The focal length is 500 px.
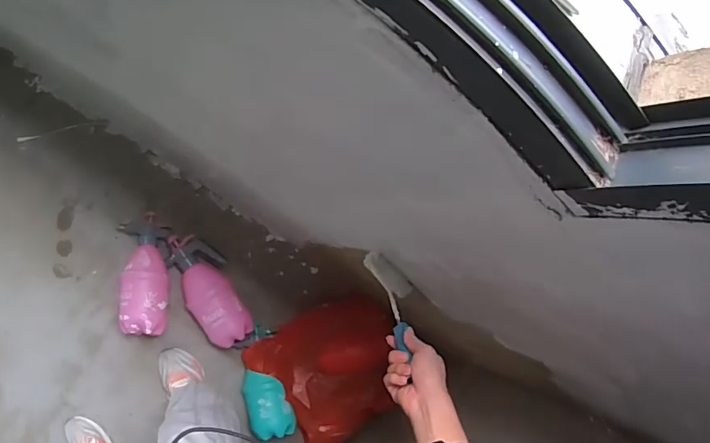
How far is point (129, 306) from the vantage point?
110.7cm

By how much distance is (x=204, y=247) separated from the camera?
3.950ft

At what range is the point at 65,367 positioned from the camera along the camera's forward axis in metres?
1.157

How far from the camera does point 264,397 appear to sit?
4.024 feet

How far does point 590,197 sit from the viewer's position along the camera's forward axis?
330 millimetres

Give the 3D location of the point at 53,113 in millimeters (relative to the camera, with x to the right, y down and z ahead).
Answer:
(-810, -342, 1194)

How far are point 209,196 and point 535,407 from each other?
3.136 feet

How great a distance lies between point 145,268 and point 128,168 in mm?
297

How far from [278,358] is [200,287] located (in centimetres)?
29.2

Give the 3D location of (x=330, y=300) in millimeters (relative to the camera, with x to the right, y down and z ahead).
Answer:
(-67, 221, 1391)

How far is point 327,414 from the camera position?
1.298 m

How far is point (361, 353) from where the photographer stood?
1.350 meters

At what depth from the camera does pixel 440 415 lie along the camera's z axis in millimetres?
557

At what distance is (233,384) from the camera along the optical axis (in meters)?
1.262

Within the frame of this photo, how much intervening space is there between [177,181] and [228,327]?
0.420 meters

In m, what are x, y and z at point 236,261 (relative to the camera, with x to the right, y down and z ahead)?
(-0.320, 0.108, 1.326)
